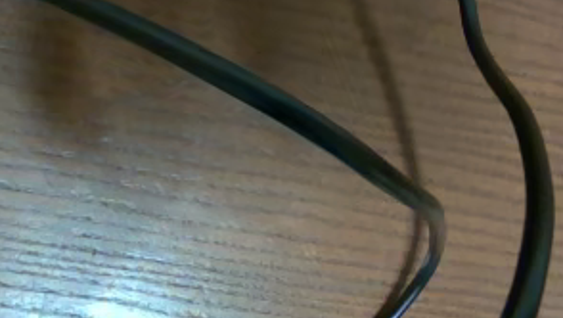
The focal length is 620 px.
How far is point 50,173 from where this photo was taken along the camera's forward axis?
138 mm

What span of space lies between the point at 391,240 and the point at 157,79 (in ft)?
0.240

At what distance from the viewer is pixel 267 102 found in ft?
0.484

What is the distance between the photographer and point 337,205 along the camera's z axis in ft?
0.524

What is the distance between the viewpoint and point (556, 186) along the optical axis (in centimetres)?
17.6

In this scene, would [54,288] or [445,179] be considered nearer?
[54,288]

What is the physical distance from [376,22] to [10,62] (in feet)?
0.275

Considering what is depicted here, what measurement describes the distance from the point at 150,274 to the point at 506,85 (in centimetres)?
10.0

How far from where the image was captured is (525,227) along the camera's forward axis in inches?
6.46

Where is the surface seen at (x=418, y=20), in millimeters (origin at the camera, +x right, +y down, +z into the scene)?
(32, -32, 155)

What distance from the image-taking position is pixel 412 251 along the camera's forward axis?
168 millimetres

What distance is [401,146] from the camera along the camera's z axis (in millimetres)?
161

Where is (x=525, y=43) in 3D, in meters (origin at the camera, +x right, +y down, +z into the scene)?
(0.059, -0.028, 0.164)

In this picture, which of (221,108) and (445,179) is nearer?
(221,108)

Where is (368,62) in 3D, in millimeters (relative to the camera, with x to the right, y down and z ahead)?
(20, -23, 154)

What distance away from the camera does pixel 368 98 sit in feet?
0.513

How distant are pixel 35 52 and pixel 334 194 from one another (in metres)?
0.078

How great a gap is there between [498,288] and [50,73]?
0.131 metres

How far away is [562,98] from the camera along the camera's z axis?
171 mm

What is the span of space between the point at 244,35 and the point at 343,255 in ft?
0.201
